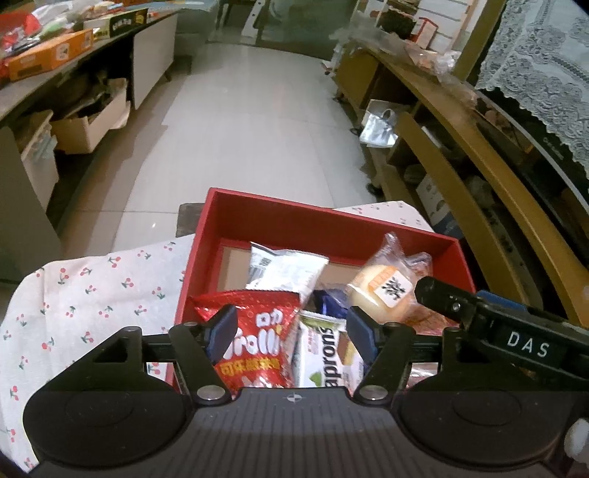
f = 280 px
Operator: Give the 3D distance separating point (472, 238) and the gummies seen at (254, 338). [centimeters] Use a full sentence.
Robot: The vector from point (472, 238) to the gummies seen at (254, 338) has a length of 44.6 cm.
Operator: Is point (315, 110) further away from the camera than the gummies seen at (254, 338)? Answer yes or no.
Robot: Yes
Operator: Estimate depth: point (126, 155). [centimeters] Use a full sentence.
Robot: Point (126, 155) appears at a camera distance of 72.2 cm.
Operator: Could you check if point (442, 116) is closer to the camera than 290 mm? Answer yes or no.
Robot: No
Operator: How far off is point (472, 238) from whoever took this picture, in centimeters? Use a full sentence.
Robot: From where the picture was taken, point (472, 238) is about 43.7 cm away.
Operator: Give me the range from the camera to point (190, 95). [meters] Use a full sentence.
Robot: The distance from the camera to point (190, 95) is 1.044 m.
